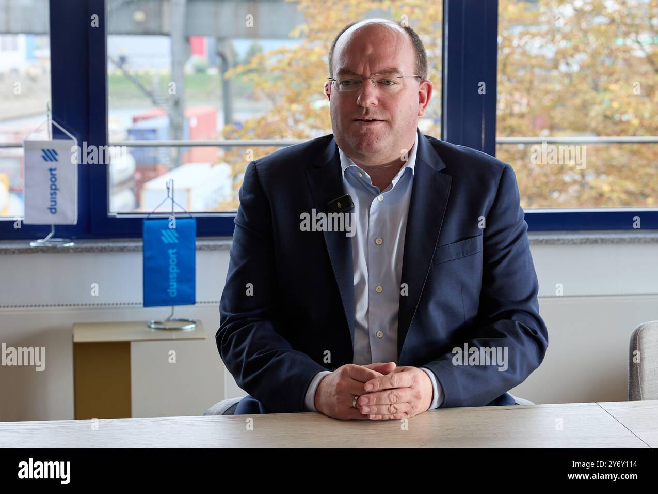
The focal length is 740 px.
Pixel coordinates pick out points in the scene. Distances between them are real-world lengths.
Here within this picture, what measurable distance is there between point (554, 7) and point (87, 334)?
2254mm

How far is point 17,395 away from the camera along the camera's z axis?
2.70 m

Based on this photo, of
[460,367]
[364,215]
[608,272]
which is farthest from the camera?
[608,272]

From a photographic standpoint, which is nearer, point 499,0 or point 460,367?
point 460,367

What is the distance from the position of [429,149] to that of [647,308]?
162 centimetres

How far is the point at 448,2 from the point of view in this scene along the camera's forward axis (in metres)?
2.94

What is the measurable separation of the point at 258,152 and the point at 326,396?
5.76ft

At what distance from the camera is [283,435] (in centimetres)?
121

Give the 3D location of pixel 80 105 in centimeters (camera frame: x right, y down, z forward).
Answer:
(-94, -53, 280)

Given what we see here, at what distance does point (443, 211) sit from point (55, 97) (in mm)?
1725

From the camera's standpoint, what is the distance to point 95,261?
2756 millimetres

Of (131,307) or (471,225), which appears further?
(131,307)

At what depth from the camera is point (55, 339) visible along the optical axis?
271cm

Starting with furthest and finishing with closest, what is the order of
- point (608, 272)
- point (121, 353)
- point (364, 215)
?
point (608, 272), point (121, 353), point (364, 215)

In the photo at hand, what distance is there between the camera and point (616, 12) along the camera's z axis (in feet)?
10.3

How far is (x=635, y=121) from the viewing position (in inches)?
126

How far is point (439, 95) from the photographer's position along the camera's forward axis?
119 inches

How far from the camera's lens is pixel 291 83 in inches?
117

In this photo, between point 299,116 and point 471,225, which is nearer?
point 471,225

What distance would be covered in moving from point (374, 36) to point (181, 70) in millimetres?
1366

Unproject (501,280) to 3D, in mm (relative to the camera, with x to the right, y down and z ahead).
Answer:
(399, 77, 1715)

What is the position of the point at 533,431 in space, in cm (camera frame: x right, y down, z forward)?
(34, 30, 122)

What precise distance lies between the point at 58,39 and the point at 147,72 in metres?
0.34
